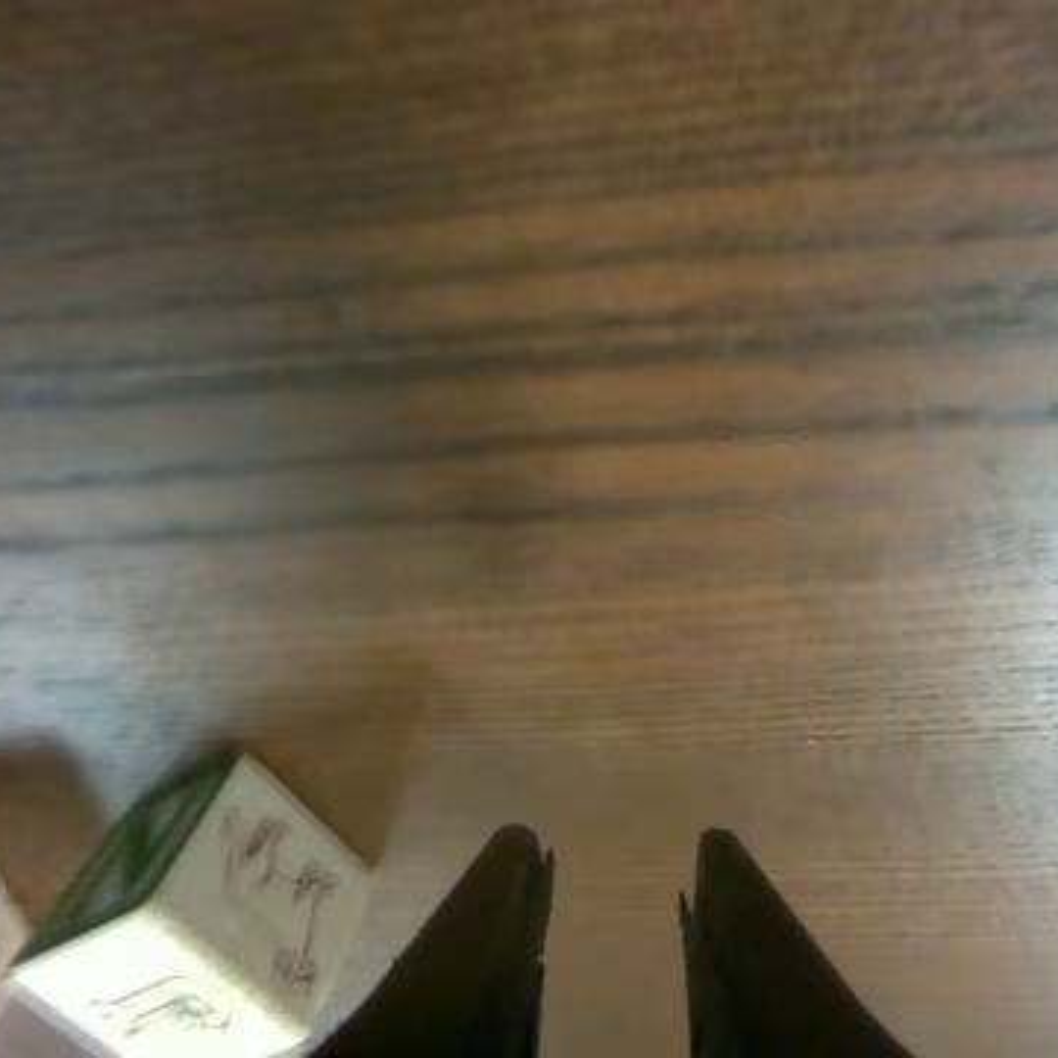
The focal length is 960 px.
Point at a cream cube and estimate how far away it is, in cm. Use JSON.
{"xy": [180, 965], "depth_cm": 12.3}
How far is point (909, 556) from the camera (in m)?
0.116
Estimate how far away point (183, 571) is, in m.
0.128
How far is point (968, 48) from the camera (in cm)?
9.0
